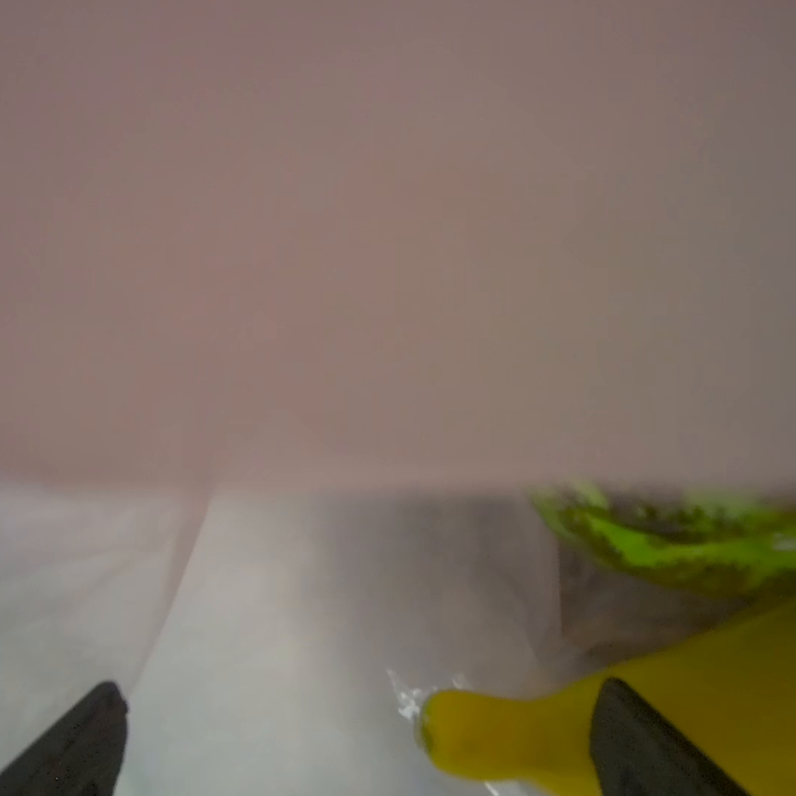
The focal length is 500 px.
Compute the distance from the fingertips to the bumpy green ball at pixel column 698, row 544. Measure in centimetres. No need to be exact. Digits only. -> 8
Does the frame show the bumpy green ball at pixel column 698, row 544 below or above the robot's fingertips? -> above
